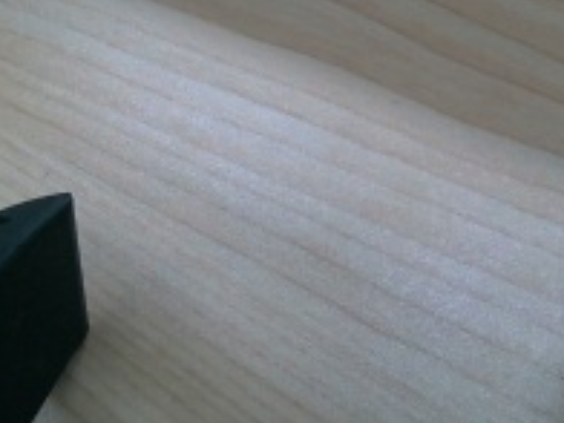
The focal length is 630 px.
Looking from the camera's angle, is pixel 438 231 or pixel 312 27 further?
pixel 312 27

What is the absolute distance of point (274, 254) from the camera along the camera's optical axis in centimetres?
13.2

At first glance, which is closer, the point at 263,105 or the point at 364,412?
the point at 364,412

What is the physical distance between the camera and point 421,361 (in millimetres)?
120

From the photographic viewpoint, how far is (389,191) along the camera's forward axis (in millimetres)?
139

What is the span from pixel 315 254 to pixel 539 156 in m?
0.058

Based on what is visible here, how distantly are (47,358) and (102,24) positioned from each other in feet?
0.362

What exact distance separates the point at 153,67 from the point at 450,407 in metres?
0.105

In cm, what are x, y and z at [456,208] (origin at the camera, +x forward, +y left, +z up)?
(13.6, -3.8, 0.1)

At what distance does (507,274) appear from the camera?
0.421ft

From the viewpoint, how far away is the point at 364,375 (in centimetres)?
11.9

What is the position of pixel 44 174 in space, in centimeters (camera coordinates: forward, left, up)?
(14.3, 5.4, 0.9)

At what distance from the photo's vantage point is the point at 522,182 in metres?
0.139

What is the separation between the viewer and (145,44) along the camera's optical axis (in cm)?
16.3

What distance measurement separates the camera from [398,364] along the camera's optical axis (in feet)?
0.393

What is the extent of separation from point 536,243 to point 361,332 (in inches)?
1.69

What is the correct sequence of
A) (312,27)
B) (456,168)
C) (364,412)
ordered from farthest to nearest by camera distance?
(312,27), (456,168), (364,412)

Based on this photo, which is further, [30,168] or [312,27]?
[312,27]

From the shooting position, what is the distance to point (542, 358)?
12.0 cm

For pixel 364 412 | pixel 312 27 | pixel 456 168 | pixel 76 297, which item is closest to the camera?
pixel 76 297

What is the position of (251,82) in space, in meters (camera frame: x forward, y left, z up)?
(0.156, 0.007, 0.033)

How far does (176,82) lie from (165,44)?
14mm
